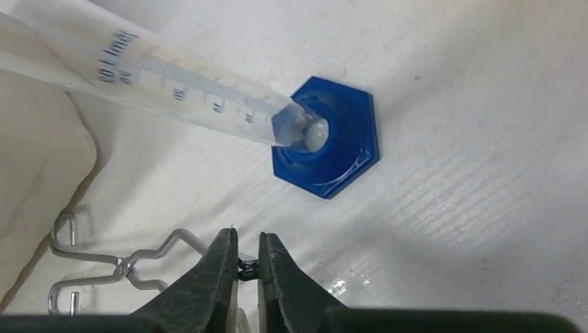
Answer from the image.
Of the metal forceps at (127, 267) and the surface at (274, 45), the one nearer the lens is the surface at (274, 45).
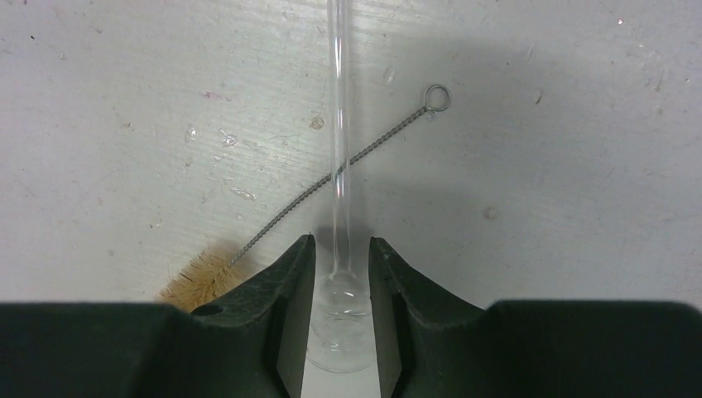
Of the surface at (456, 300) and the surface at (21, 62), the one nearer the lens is the surface at (456, 300).
